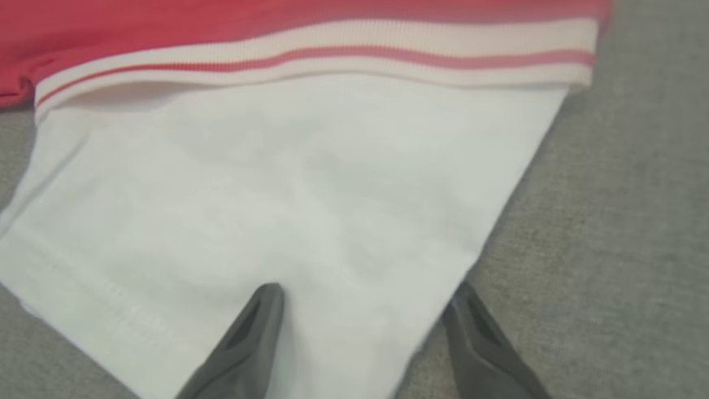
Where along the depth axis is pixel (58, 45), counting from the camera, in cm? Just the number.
14.1
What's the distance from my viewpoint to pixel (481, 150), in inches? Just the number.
3.8
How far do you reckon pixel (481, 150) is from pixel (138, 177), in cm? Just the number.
9.4
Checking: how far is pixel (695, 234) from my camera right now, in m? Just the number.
0.081
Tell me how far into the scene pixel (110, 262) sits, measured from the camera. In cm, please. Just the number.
10.9
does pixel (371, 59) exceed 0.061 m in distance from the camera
yes
